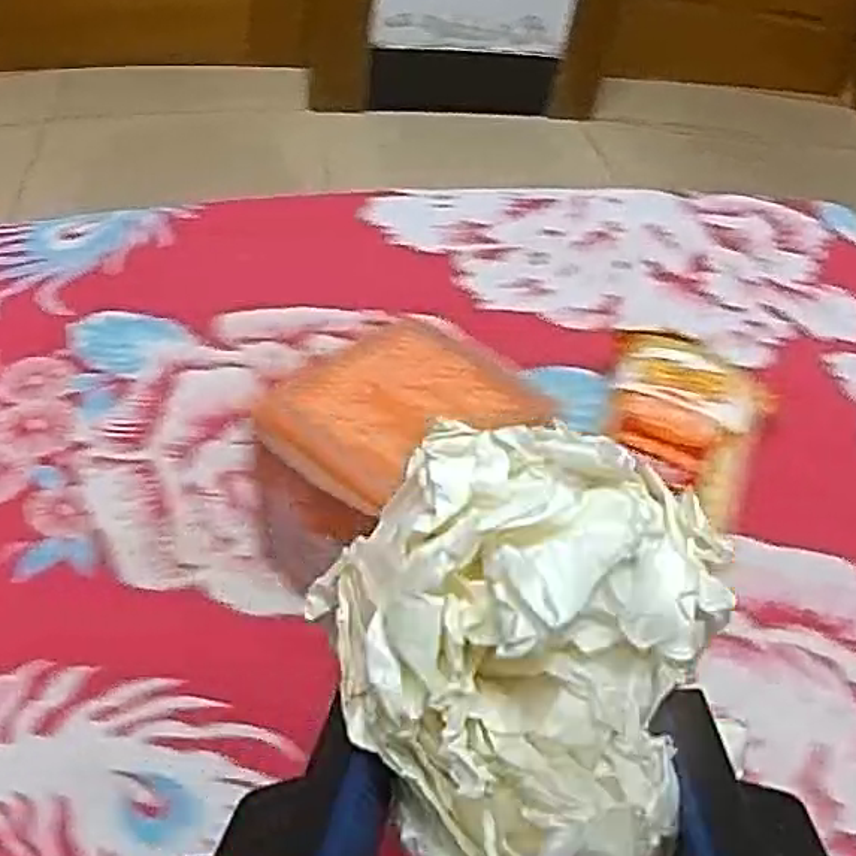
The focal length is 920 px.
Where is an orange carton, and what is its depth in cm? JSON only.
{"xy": [339, 428], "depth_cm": 17.2}
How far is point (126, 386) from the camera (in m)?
0.23
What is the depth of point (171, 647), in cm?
18.2
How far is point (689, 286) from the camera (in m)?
0.31
